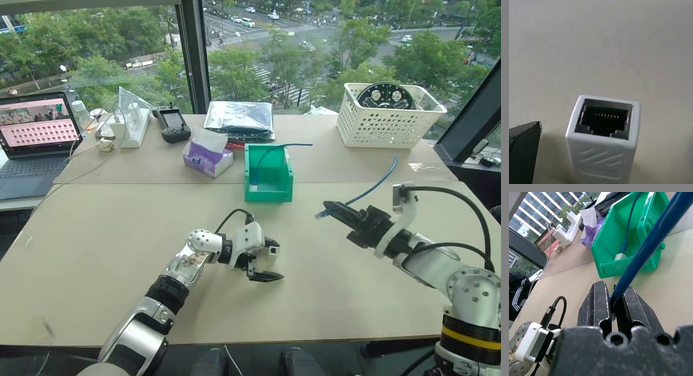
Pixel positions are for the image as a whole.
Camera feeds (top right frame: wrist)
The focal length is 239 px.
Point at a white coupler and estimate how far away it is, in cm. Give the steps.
Pixel: (603, 144)
Edge pixels: (566, 139), (635, 150)
Span in the image = sqrt((635 - 566)^2 + (150 - 139)^2) = 70 px
Physical span: about 2.2 cm
Depth = focal length * physical span / span in the image = 239 * 2.2 / 70 = 7.5 cm
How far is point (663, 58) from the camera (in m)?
0.147
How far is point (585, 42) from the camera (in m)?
0.155
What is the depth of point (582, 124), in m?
0.082
